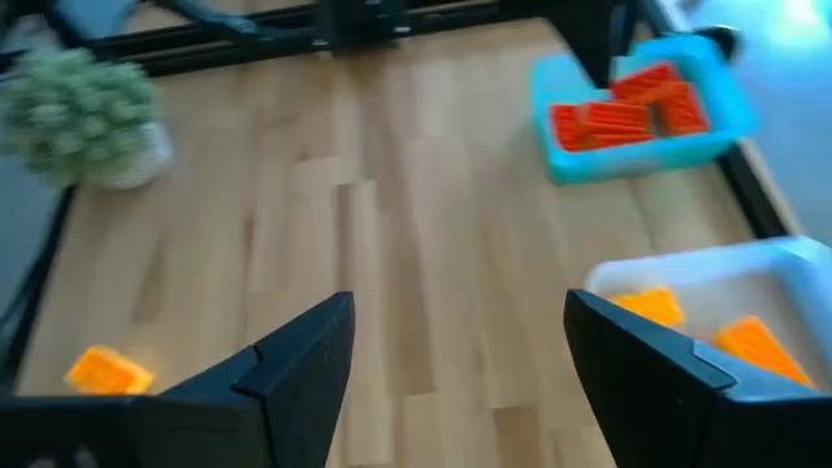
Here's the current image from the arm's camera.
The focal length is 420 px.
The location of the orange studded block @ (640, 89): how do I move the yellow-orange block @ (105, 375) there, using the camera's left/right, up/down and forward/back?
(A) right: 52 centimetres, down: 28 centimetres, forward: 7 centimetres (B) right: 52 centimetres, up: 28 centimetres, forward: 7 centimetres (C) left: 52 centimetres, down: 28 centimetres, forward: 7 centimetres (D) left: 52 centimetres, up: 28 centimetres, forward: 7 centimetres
(B)
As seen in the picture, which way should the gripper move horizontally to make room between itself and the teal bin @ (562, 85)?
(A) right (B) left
(B)
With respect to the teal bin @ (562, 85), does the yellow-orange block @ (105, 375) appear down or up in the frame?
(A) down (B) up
(A)
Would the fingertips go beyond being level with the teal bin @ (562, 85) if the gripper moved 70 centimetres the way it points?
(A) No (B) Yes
(B)
